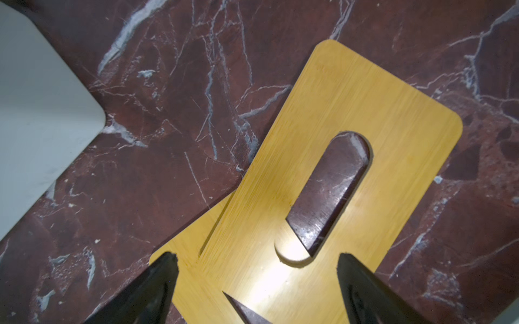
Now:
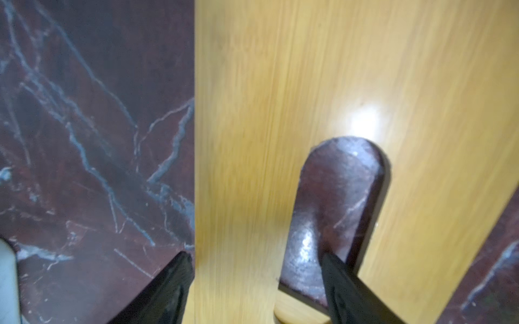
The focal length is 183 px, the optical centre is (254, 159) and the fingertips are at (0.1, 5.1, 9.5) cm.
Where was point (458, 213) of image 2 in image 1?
[398, 196]
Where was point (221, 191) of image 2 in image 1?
[284, 135]
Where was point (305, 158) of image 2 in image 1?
[334, 135]
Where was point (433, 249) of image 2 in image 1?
[382, 216]
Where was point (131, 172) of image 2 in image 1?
[232, 107]
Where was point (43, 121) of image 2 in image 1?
[199, 57]
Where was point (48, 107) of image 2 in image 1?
[208, 52]
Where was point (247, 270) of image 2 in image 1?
[275, 192]
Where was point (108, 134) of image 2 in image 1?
[232, 81]
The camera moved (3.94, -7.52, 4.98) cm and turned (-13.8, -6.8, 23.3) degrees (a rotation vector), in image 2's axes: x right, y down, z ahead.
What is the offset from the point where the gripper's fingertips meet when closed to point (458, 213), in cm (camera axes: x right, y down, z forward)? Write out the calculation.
Same point in image 1: (398, 196)
Lens distortion: small
With the camera's turn undone = (398, 196) rotated by (13.8, 6.8, -23.3) degrees = (434, 82)
Shift in y = 82 − 213 = -131 px
Pixels from centre = 82 − 159 = -77 px
Depth = (focal length × move down − pixels from centre × move ahead) ÷ shift = (183 × (-7.52) − (-77) × 4.98) ÷ (-131) = (-1376.16 − (-383.46)) ÷ (-131) = -992.7 ÷ (-131) = 7.6 cm
Right of the camera = (x − centre x) × depth ÷ focal length = (458 − 254) × 7.6 ÷ 183 = 8.5 cm
Down from the camera = (y − centre y) × depth ÷ focal length = (213 − 159) × 7.6 ÷ 183 = 2.2 cm
Offset = (right, down, depth) − fingertips = (8.5, 2.2, 7.6) − (0.1, 5.1, 9.5) = (8.4, -2.9, -1.9) cm
Between the fingers? no
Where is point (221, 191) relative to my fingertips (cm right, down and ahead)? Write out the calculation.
Same point in image 1: (284, 135)
Lens distortion: small
With the camera's turn undone = (284, 135) rotated by (13.8, 6.8, -23.3) degrees = (287, 72)
Shift in y = 72 − 191 = -119 px
Pixels from centre = 72 − 159 = -87 px
Depth = (focal length × move down − pixels from centre × move ahead) ÷ shift = (183 × (-7.52) − (-87) × 4.98) ÷ (-119) = (-1376.16 − (-433.26)) ÷ (-119) = -942.9 ÷ (-119) = 7.9 cm
Right of the camera = (x − centre x) × depth ÷ focal length = (221 − 254) × 7.9 ÷ 183 = -1.4 cm
Down from the camera = (y − centre y) × depth ÷ focal length = (191 − 159) × 7.9 ÷ 183 = 1.4 cm
Offset = (right, down, depth) − fingertips = (-1.4, 1.4, 7.9) − (0.1, 5.1, 9.5) = (-1.5, -3.7, -1.6) cm
Between the fingers? no
